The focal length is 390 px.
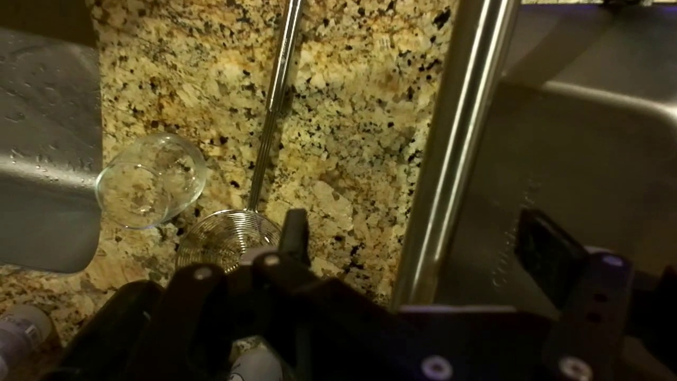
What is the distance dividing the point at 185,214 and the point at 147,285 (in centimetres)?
11.5

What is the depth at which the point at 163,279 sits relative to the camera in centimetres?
52.0

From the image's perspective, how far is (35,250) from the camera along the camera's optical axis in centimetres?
56.4

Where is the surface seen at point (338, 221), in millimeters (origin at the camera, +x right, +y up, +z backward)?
(-3, -37, -482)

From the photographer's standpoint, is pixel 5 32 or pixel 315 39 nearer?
pixel 315 39

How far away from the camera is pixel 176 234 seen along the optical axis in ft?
1.621

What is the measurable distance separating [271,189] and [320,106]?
117 mm

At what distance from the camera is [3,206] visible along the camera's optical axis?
2.223ft

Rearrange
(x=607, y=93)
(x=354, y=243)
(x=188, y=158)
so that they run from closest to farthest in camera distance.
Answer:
(x=607, y=93), (x=188, y=158), (x=354, y=243)

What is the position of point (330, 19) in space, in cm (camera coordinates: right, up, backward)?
(-1.1, 17.7, -39.9)

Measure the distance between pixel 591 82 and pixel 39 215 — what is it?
31.09 inches

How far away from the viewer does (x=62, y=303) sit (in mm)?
539

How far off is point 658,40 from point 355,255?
37.0cm

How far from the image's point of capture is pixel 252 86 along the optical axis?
425mm

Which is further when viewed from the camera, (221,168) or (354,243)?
(354,243)

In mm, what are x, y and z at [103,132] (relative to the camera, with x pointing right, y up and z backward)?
(-273, 68, -448)

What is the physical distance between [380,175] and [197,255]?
0.257 m

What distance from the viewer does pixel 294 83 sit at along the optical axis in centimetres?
42.3

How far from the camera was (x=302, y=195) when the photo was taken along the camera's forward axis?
47.0 cm

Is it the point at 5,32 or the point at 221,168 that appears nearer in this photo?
the point at 221,168

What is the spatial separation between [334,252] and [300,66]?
22.9cm

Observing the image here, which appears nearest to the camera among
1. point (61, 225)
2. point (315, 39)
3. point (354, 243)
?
point (315, 39)

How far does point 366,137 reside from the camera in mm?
443
